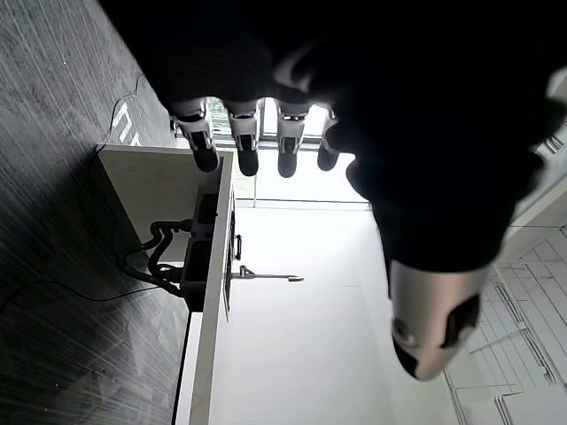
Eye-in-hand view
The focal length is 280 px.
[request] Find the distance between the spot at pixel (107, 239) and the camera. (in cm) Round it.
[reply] Seen from the camera, the spot at pixel (107, 239) lies at a depth of 146cm.
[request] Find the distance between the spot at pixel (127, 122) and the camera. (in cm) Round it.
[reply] Seen from the camera, the spot at pixel (127, 122) lies at a depth of 163cm.
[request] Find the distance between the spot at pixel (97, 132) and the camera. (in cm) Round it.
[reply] Seen from the camera, the spot at pixel (97, 132) lies at a depth of 135cm.
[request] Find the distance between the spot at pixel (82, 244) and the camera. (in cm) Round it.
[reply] Seen from the camera, the spot at pixel (82, 244) lies at a depth of 125cm.
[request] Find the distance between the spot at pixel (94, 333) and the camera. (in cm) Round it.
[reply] Seen from the camera, the spot at pixel (94, 333) lies at a depth of 135cm.
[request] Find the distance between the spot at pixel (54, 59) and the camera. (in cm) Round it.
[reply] Seen from the camera, the spot at pixel (54, 59) lies at a depth of 104cm.
